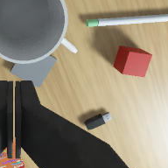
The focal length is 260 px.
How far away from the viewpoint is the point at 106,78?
1.300ft

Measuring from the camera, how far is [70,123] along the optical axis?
94 millimetres

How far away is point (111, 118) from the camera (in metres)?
0.416

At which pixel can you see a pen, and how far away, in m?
[138, 19], 0.365 m

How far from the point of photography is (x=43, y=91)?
378mm

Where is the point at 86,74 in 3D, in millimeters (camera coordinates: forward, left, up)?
(386, -1, 14)

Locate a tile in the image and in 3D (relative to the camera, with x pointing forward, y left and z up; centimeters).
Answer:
[34,70], at (35.3, 6.8, 1.9)

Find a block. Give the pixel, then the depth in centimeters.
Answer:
(132, 61), 36.1 centimeters

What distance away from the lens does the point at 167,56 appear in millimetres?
408

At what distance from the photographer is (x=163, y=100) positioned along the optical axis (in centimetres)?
43.6

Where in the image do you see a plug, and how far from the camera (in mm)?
(69,46), 354 mm

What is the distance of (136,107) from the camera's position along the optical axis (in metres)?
0.429

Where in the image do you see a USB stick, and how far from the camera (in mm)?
[97,121], 409 mm

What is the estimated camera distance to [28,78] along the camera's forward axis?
354 millimetres

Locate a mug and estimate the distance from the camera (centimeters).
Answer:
(20, 19), 32.6 centimeters
